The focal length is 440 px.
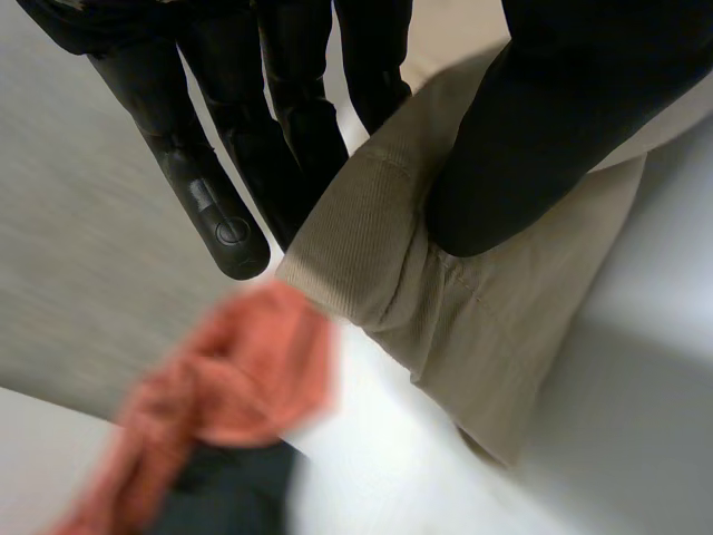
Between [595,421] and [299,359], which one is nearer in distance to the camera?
[595,421]

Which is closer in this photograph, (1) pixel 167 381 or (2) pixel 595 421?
(2) pixel 595 421

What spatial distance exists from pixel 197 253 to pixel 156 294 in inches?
3.52

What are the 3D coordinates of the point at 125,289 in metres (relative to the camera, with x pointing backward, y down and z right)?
(-0.659, 0.027, -0.352)

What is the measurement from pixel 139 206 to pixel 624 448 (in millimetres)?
662

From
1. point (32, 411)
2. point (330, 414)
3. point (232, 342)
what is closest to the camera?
point (330, 414)

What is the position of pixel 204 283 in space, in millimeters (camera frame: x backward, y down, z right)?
(-706, 20, -247)

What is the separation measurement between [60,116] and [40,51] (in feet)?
0.261

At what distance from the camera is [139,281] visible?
666 millimetres

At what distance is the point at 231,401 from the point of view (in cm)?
38.2

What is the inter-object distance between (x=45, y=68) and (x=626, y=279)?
0.702 m

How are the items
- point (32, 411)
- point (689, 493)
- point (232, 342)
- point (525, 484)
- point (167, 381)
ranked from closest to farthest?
point (689, 493) < point (525, 484) < point (167, 381) < point (232, 342) < point (32, 411)

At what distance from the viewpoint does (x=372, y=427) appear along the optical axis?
277 millimetres

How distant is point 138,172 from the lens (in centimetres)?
63.6

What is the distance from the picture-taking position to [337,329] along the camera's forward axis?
366 mm

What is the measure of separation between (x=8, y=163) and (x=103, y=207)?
12.0cm

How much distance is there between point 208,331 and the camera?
1.593 feet

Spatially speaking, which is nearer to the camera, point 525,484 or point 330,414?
point 525,484

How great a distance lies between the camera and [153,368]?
2.287 feet

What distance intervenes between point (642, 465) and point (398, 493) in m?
0.123

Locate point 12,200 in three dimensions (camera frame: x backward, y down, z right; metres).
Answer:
(-0.580, -0.095, -0.462)

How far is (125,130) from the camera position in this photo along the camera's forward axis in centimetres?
61.9

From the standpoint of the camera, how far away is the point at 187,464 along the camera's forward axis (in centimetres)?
34.2
